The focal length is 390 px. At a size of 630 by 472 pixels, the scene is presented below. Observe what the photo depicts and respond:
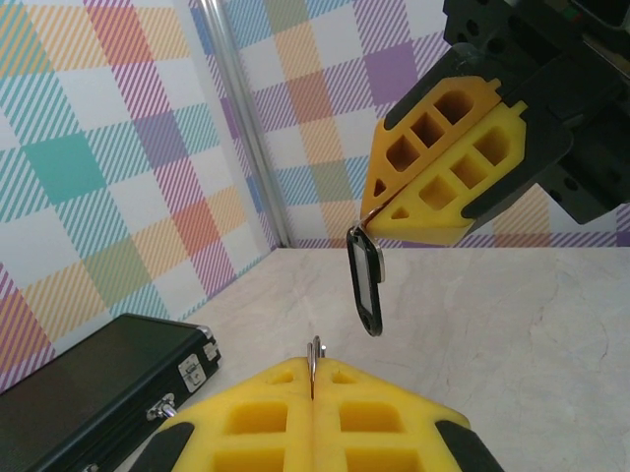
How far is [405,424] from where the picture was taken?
64mm

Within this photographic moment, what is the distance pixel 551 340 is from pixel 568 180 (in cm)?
31.1

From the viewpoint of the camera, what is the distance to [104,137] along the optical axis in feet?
2.02

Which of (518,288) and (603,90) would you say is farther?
(518,288)

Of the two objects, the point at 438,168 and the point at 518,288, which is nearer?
the point at 438,168

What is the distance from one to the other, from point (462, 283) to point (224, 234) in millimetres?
483

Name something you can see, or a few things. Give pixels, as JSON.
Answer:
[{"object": "thin metal ring", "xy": [313, 354]}]

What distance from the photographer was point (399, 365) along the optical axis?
1.402 feet

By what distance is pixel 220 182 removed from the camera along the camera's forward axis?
811 mm

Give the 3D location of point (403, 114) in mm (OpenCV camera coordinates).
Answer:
(33, -44, 138)

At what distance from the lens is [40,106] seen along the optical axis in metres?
0.54

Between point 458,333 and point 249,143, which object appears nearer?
point 458,333

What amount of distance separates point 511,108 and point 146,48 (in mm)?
720

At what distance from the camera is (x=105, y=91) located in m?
0.62

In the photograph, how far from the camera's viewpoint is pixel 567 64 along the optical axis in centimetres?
11.8

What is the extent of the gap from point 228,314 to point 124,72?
44.3cm

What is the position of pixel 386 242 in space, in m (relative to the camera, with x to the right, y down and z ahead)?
(0.150, 0.010, 0.756)

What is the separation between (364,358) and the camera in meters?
0.45
